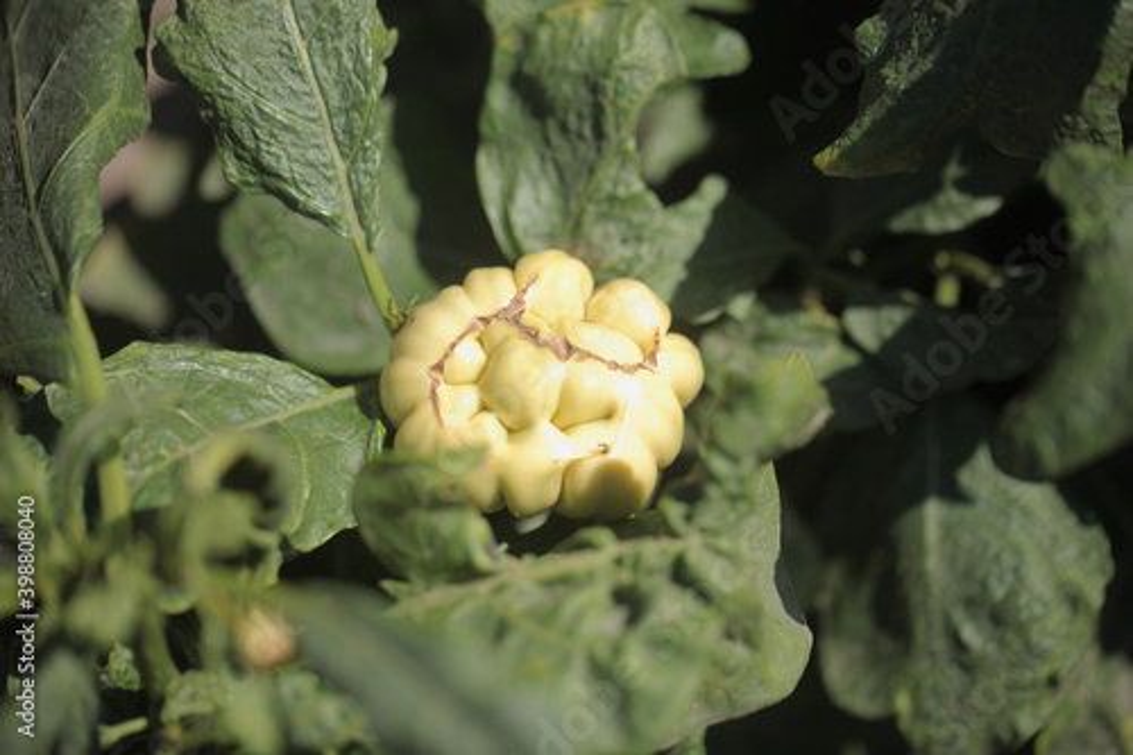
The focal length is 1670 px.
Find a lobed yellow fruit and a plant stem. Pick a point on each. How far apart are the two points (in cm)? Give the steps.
Lobed yellow fruit: pixel (544, 386), depth ≈ 30.1 cm
Plant stem: pixel (94, 397), depth ≈ 30.5 cm
Difference across the image ≈ 8.2 cm
Depth difference = 30.5 - 30.1 = 0.4 cm
Total distance = sqrt(difference across the image^2 + depth difference^2) = sqrt(8.2^2 + 0.4^2) = 8.2 cm
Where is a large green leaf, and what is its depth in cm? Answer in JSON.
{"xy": [642, 611], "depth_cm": 27.9}
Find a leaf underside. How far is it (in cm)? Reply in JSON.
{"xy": [229, 409], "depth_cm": 32.3}
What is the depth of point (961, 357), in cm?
36.1
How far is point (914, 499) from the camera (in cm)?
37.4
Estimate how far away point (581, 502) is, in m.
0.31
